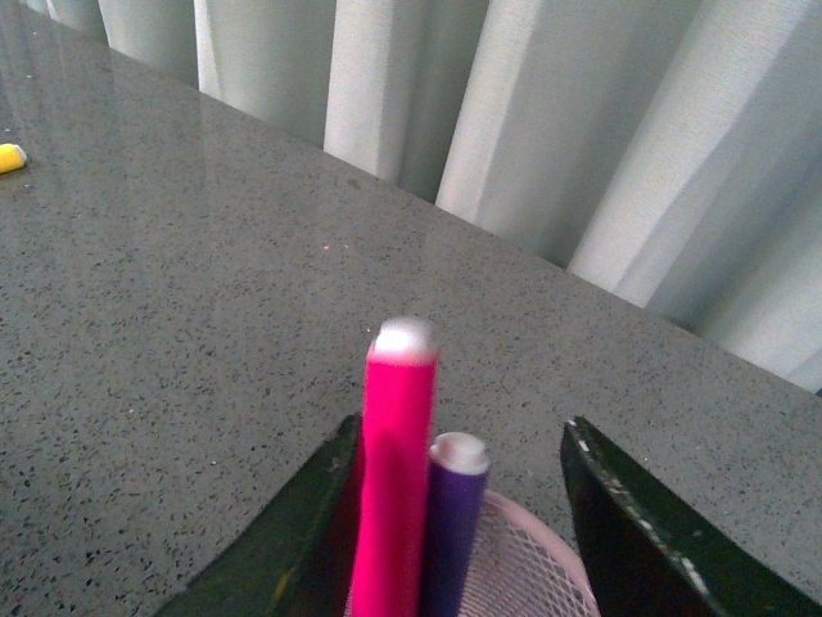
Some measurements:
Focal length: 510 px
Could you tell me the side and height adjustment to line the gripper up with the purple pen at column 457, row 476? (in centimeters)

In the wrist camera view, aligning the jaws with the purple pen at column 457, row 476 takes a move of 0.1 centimetres right and 1.0 centimetres down.

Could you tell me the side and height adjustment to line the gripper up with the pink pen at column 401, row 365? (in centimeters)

In the wrist camera view, aligning the jaws with the pink pen at column 401, row 365 takes a move of 1.0 centimetres left and 1.5 centimetres up.

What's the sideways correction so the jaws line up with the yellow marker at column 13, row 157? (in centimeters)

The left/right gap between the gripper fingers and the yellow marker at column 13, row 157 measures 28.1 centimetres left.

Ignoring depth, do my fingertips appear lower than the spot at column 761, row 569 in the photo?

No.

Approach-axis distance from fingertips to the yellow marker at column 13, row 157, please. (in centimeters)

The fingertips would come level with the yellow marker at column 13, row 157 after a forward move of 27.7 centimetres.

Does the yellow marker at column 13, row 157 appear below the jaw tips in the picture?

No.

